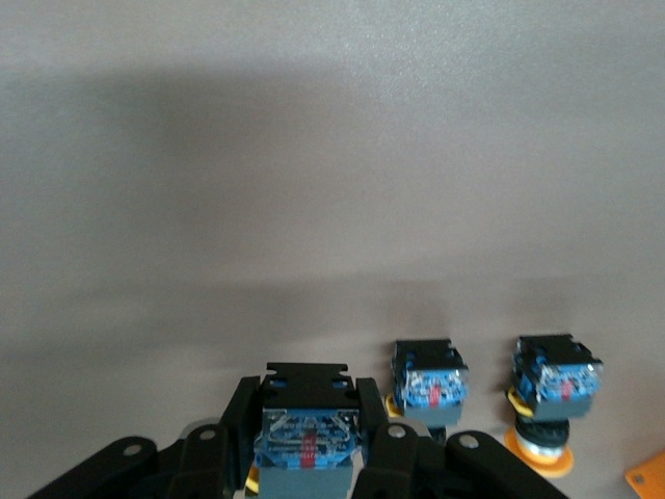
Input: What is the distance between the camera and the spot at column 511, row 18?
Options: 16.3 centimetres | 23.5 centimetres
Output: 16.3 centimetres
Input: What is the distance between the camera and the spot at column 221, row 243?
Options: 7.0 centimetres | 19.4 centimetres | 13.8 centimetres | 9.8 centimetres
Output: 19.4 centimetres
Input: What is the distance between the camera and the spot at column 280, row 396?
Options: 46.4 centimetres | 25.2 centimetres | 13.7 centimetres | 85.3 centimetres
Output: 13.7 centimetres
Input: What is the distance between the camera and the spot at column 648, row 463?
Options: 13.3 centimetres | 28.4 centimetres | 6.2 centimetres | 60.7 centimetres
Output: 28.4 centimetres
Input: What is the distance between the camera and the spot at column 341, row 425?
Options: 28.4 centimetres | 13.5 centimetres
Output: 13.5 centimetres
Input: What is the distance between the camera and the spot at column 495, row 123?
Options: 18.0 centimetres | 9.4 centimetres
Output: 18.0 centimetres
